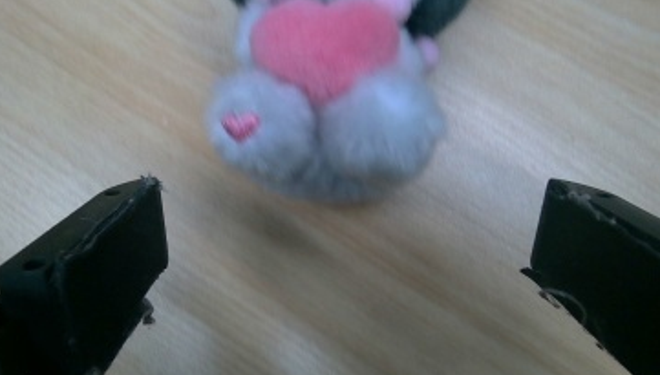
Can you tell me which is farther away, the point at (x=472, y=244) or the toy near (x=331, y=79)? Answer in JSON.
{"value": "point at (x=472, y=244)"}
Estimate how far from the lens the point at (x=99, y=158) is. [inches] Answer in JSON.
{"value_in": 4.9}
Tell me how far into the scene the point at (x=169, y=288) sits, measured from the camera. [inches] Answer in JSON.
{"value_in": 4.7}
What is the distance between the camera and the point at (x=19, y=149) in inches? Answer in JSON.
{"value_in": 4.9}
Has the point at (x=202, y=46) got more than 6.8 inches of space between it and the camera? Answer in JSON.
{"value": false}
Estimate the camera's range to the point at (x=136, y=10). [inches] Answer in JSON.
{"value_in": 5.3}
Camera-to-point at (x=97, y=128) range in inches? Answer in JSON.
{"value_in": 5.0}
